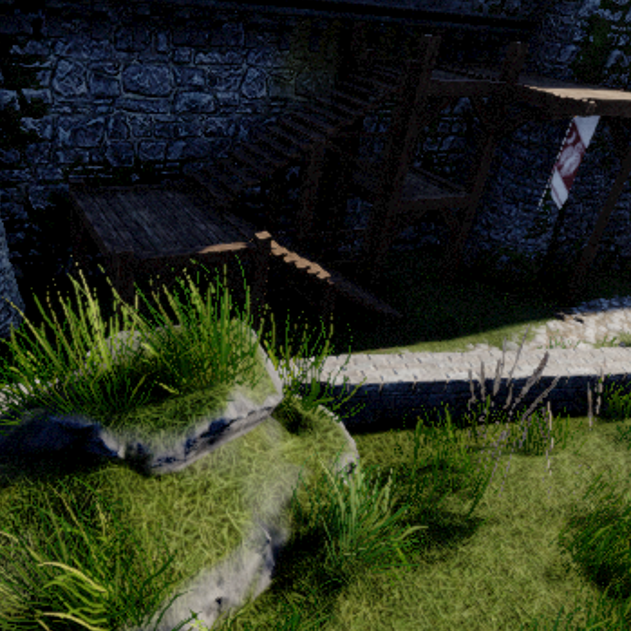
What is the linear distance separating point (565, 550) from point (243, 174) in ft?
36.7

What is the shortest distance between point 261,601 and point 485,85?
49.3ft

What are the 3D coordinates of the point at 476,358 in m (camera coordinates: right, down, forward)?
(1.75, 0.49, 6.81)

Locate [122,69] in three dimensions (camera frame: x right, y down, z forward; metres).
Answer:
(-4.82, -6.05, 13.73)

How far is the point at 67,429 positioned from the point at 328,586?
198 cm

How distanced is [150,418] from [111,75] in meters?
12.6

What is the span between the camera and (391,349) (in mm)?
15038

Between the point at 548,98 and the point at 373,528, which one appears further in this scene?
the point at 548,98

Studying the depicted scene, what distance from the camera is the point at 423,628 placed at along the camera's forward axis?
3732 mm

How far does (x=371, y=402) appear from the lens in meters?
6.18

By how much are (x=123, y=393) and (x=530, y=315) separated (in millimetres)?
15891

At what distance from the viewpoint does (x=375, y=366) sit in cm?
631

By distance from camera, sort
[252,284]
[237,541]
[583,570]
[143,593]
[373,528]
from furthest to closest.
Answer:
[252,284]
[583,570]
[373,528]
[237,541]
[143,593]

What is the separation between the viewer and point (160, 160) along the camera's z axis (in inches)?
607

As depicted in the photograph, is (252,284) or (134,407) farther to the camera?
(252,284)

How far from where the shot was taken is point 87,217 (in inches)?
465

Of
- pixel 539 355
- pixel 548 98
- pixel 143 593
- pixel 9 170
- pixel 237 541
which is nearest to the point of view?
pixel 143 593

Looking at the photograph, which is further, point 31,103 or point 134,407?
point 31,103

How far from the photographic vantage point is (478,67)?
61.8 feet

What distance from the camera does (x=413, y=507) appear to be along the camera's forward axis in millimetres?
4372

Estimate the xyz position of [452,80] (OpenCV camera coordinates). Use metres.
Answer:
(3.30, -5.86, 15.05)

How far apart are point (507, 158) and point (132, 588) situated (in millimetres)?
19208

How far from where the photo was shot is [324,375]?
6.00 meters
